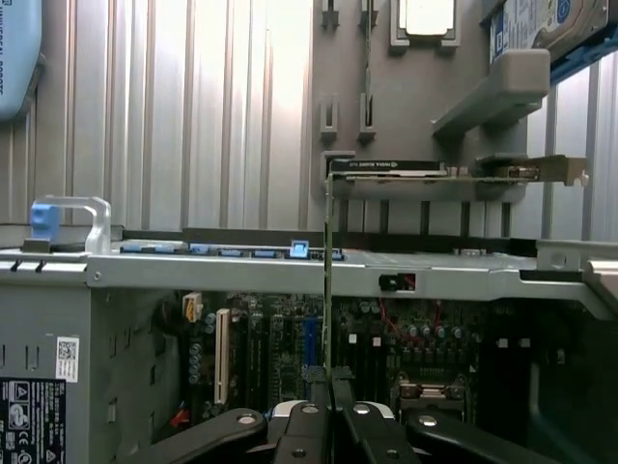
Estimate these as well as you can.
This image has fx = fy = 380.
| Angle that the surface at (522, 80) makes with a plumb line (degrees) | 88 |
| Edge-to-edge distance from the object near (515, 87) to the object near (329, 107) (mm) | 90 |
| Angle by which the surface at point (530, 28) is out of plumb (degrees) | 1 |
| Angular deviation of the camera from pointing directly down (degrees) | 1 |
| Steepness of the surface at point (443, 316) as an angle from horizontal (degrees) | 3 |
